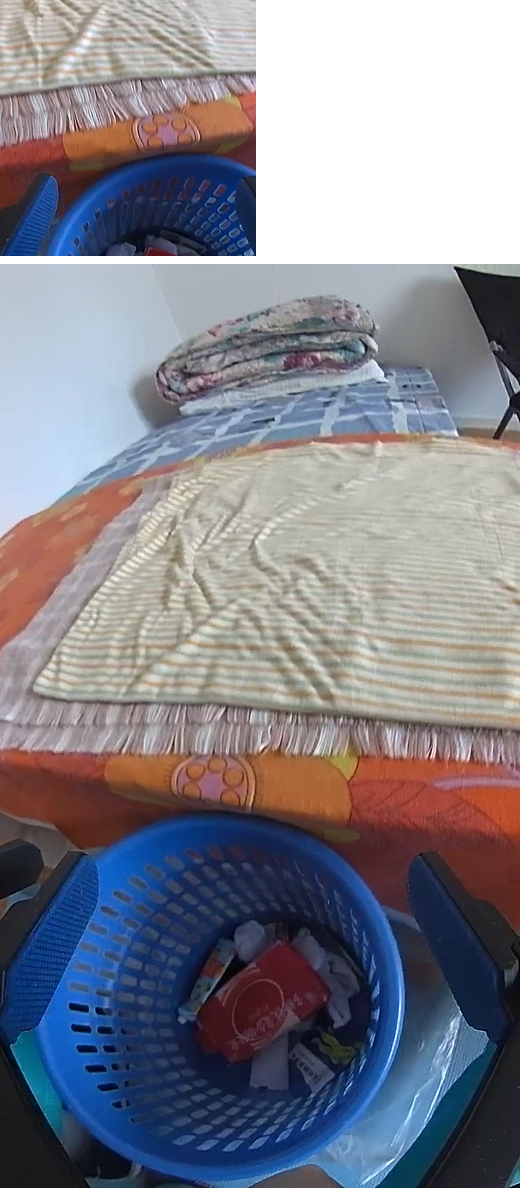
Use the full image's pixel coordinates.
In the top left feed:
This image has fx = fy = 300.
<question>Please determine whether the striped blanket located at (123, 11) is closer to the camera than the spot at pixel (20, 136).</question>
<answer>nope</answer>
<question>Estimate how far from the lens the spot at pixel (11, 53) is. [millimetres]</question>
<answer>261mm</answer>
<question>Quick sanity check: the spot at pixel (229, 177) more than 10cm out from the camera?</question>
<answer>yep</answer>
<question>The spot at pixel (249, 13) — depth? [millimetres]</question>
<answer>338mm</answer>
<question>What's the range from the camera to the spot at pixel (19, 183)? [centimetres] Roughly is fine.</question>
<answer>24cm</answer>
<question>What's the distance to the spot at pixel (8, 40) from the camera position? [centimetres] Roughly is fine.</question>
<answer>27cm</answer>
